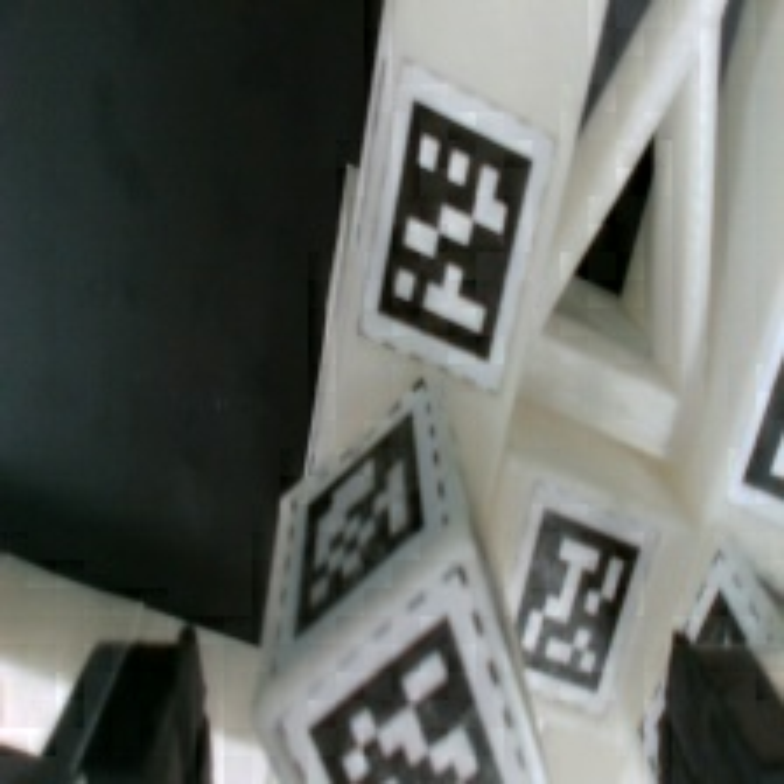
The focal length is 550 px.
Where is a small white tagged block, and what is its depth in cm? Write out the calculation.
Pixel: (446, 246)
Edges: (365, 208), (529, 245)
Size in pixels = sqrt((529 - 365)^2 + (245 - 208)^2) = 168 px
Actual size: about 2.6 cm
Depth = focal length * actual size / size in pixels = 550 * 2.6 / 168 = 8.5 cm
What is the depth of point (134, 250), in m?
0.185
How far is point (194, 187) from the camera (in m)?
0.181
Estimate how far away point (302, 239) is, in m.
0.187
